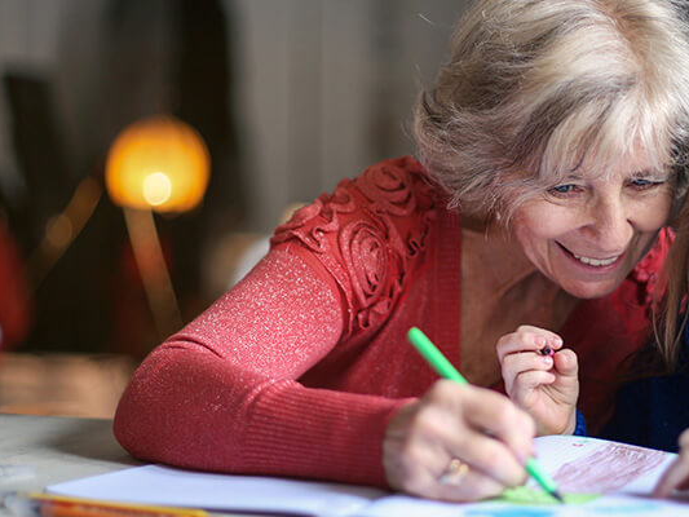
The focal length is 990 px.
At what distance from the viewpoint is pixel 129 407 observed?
1.03 m

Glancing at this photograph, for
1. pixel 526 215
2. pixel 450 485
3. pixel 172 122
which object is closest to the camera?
pixel 450 485

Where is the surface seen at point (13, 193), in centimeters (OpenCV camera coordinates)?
(-148, -29, 465)

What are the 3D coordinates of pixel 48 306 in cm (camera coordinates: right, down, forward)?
(-132, 22, 461)

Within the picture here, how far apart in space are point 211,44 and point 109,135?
2.02 feet

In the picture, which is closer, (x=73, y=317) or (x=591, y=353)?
(x=591, y=353)

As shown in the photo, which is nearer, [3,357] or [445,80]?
[445,80]

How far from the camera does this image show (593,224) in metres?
1.16

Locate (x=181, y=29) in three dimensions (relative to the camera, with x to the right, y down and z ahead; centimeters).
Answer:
(-72, -102, 450)

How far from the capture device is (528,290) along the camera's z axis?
4.64ft

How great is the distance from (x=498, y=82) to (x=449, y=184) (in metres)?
0.17

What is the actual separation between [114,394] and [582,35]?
3.68m

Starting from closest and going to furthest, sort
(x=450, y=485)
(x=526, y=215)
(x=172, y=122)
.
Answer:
(x=450, y=485) → (x=526, y=215) → (x=172, y=122)

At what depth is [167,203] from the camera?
443cm

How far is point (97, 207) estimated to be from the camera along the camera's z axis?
459cm

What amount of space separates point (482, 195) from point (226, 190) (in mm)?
3337

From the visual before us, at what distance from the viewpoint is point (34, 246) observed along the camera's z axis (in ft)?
15.2

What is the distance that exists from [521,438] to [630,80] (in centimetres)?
55

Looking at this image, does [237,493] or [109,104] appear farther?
[109,104]

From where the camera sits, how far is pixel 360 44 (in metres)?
4.56

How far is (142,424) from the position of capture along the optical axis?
3.30 feet

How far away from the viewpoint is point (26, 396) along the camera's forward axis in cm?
443

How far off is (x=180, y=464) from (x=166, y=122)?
11.9 ft
